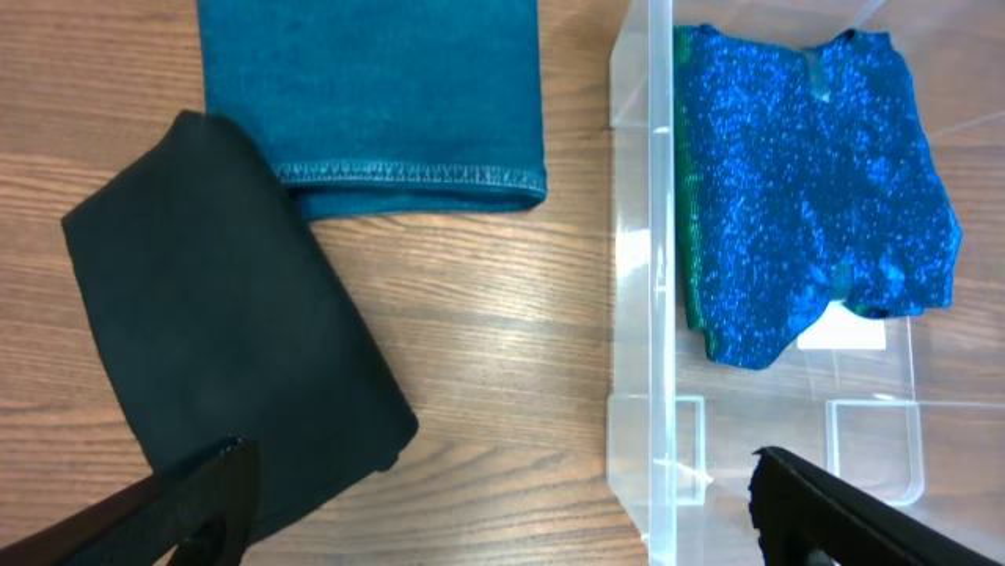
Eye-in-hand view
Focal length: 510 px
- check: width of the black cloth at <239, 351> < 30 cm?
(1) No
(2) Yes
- 2
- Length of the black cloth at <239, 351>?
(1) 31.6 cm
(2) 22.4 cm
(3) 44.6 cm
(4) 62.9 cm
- 2
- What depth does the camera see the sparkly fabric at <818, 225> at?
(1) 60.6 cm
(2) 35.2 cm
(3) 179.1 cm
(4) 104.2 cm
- 2
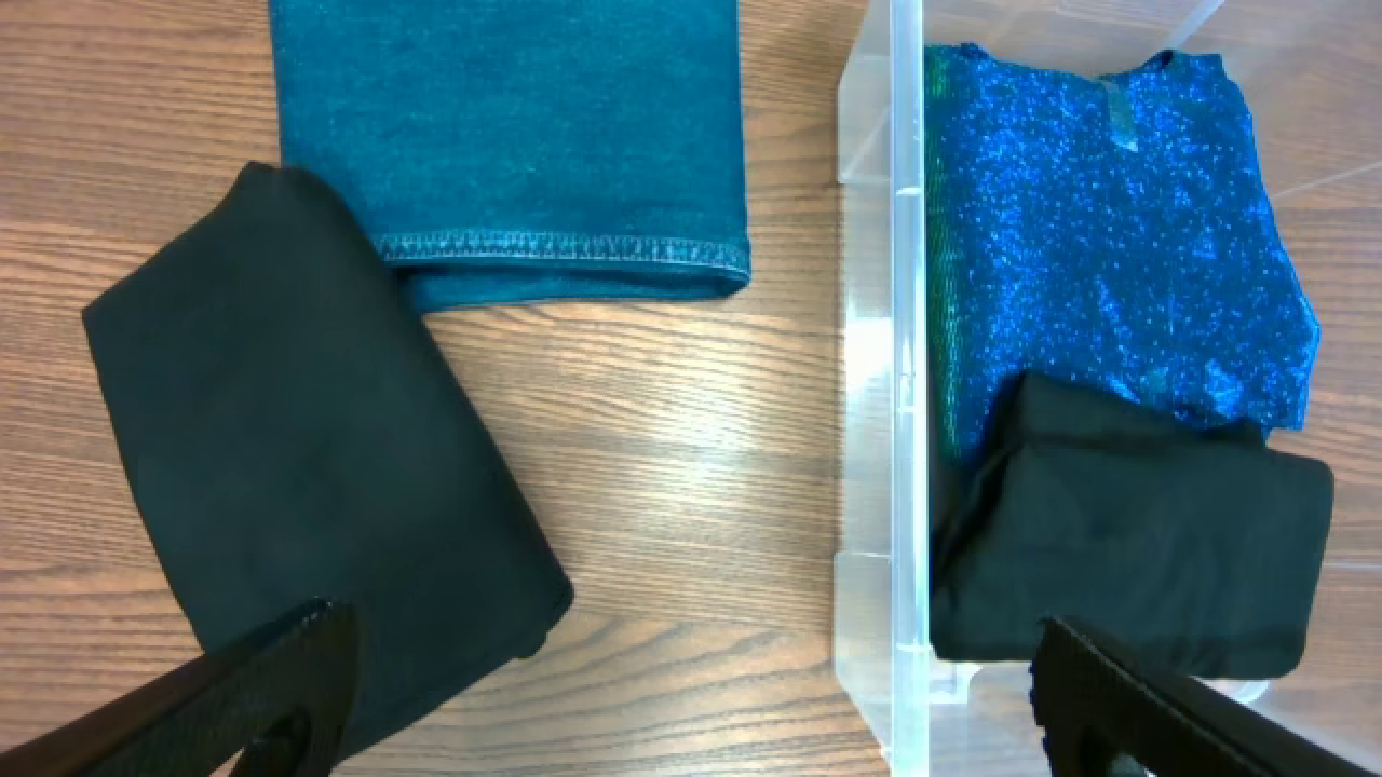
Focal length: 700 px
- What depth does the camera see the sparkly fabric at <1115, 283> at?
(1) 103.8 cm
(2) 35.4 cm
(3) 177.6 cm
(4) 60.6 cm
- 2
